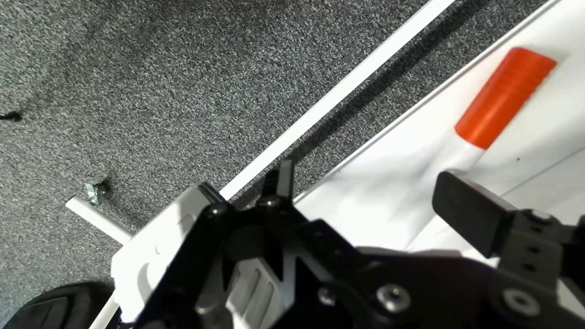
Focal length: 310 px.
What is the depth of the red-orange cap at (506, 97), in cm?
14.0
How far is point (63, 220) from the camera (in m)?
1.095
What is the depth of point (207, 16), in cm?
75.8
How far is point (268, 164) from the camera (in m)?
0.701
